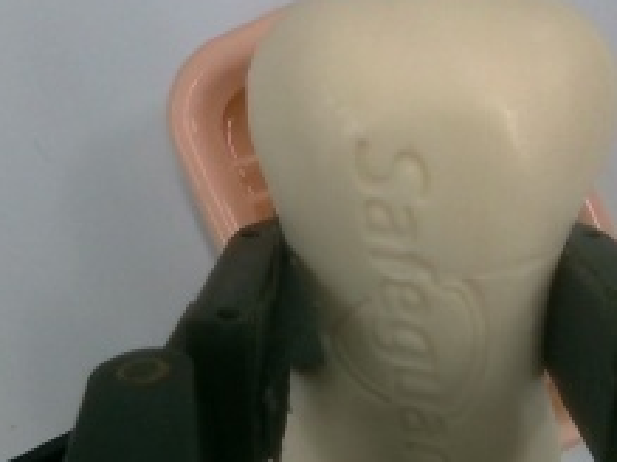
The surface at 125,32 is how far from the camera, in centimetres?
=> 17.5 centimetres
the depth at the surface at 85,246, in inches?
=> 7.0 inches
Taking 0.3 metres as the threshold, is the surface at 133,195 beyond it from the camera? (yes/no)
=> no
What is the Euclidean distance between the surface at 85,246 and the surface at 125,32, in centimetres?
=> 6.1 centimetres
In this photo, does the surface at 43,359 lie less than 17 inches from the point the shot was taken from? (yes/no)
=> yes
